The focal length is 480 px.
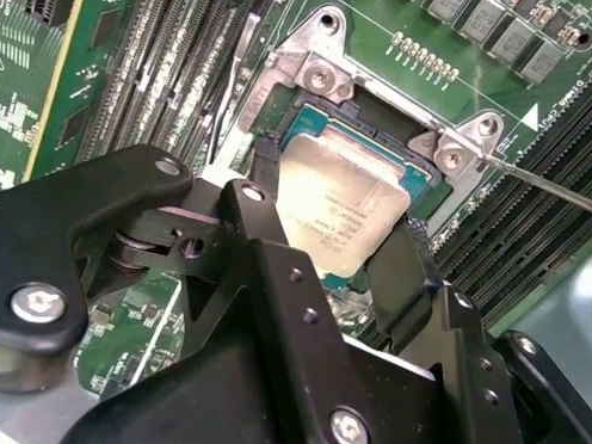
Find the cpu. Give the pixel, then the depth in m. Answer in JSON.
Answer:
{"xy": [346, 196], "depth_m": 0.146}

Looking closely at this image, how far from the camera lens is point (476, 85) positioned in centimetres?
13.6

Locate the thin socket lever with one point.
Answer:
[585,205]

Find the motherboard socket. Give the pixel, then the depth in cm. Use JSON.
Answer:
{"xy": [316, 71], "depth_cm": 13.0}

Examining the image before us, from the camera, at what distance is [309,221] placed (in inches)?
5.90

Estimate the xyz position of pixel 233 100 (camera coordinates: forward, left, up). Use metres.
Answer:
(0.141, 0.018, 0.036)

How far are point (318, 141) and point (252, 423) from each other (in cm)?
9.1

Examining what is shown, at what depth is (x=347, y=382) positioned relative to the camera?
69mm

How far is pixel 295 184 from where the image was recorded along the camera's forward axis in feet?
0.473

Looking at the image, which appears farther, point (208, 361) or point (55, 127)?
point (55, 127)

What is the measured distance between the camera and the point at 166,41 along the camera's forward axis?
0.433 feet

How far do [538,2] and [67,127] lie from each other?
0.129 meters

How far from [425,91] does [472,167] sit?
2.8 cm

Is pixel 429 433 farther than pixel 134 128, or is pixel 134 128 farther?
pixel 134 128

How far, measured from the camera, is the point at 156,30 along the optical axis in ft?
0.428

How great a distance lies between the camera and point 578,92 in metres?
0.136

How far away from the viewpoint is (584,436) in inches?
3.51

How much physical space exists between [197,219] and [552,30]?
107 mm

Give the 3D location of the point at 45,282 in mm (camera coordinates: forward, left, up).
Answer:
(64, 34, -8)

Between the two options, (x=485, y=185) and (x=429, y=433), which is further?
(x=485, y=185)
